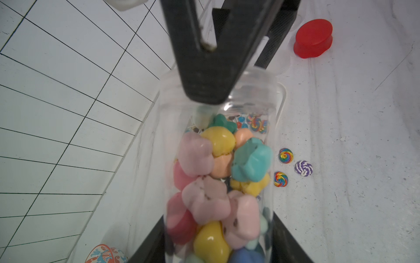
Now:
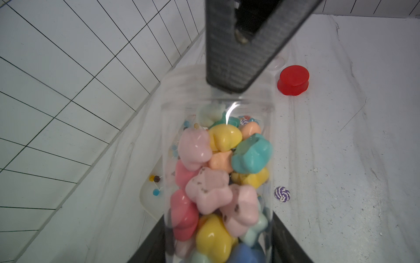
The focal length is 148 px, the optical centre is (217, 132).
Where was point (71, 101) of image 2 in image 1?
[95, 100]
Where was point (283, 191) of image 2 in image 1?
[305, 165]
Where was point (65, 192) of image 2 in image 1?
[107, 180]
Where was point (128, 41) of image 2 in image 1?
[134, 33]
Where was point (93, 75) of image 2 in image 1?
[109, 73]
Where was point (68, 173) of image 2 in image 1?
[106, 164]
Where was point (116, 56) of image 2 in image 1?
[126, 50]
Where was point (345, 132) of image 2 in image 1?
[382, 91]
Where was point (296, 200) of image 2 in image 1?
[320, 173]
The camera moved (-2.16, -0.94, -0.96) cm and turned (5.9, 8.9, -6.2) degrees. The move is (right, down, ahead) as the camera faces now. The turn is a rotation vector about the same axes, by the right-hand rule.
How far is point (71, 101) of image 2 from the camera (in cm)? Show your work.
Same point in image 1: (95, 100)
Lens distortion: small
Corrected for the turn = (95, 100) rotated by (-5.9, -8.9, 6.2) degrees = (58, 96)
Shift in x = 58 - 71 = -13 px
Pixels from centre = 58 - 217 = -159 px
Depth = (focal length × move right - pixels from centre × move ahead) / shift = (148 × (-2.16) - (-159) × (-0.96)) / (-13) = (-319.68 - 152.64) / (-13) = -472.32 / (-13) = 36.3 cm
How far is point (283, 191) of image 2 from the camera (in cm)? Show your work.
Same point in image 1: (305, 165)
Lens distortion: small
Corrected for the turn = (305, 165) rotated by (-5.9, -8.9, 6.2) degrees = (274, 186)
Shift in x = 274 - 283 = -9 px, too small to triangulate
Depth by eye ≈ 27.6 cm
